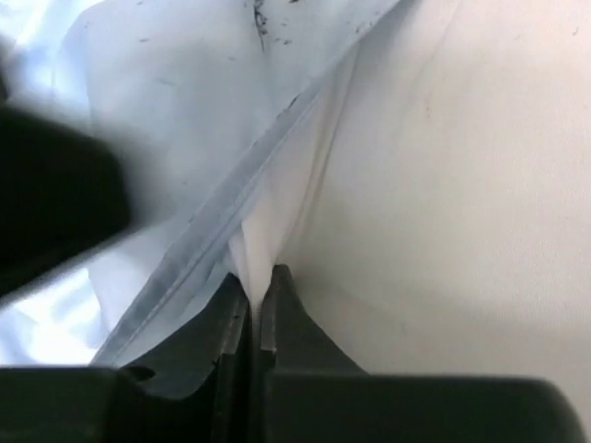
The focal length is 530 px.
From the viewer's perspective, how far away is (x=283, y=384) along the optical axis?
3.5cm

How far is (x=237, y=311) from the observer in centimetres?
10.7

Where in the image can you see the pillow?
(512, 161)

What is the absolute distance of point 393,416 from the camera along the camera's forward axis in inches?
1.28

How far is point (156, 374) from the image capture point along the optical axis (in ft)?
0.24

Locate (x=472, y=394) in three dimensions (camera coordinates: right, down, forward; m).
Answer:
(0.011, 0.011, 0.034)

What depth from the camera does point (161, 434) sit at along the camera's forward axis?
4.6 cm

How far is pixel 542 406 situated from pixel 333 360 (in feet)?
0.17

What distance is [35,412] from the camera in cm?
3.2

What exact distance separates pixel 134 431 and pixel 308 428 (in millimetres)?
14

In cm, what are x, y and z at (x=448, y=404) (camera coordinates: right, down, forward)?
(0.9, 1.1, 3.3)

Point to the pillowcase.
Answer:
(192, 68)

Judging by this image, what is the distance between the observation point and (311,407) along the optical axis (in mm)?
33

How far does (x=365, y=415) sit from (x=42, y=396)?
20 millimetres

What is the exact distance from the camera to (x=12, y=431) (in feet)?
0.10
